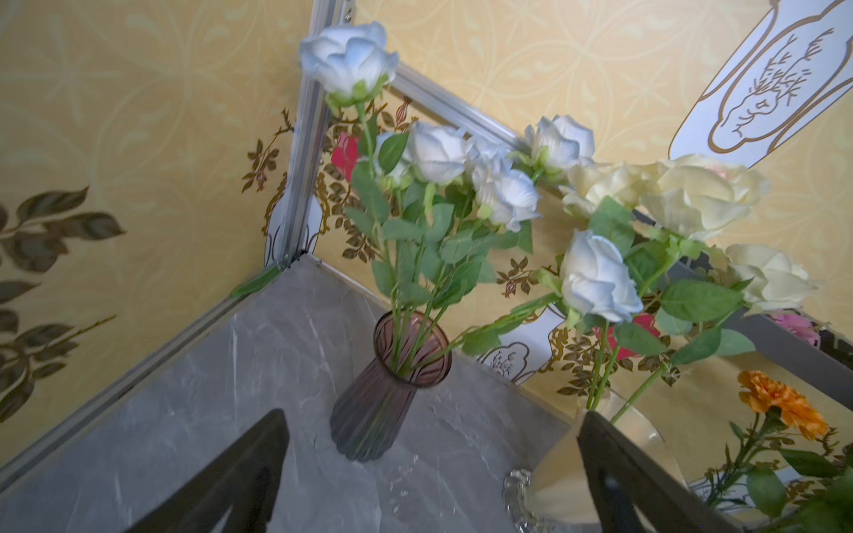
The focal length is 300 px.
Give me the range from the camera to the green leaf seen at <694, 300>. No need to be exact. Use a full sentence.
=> By my estimate, the green leaf seen at <694, 300> is 25 cm from the camera.
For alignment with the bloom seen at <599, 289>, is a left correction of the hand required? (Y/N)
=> N
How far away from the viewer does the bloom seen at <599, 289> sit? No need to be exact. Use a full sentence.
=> The camera sees the bloom seen at <599, 289> at a depth of 24 cm.
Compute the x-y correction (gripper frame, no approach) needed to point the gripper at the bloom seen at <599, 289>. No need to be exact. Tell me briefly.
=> Shift 14 cm right and 4 cm down.
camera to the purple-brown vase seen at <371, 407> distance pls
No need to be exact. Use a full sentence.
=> Along the camera's viewing axis, the purple-brown vase seen at <371, 407> is 37 cm out.
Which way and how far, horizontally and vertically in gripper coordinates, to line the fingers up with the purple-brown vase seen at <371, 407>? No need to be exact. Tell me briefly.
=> Shift 7 cm left and 23 cm down.
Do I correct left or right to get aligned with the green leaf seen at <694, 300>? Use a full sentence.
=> Relative to the gripper, the green leaf seen at <694, 300> is on the right.
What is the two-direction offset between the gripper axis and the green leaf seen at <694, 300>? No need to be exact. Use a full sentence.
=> It's 22 cm right and 5 cm down in the gripper's frame.
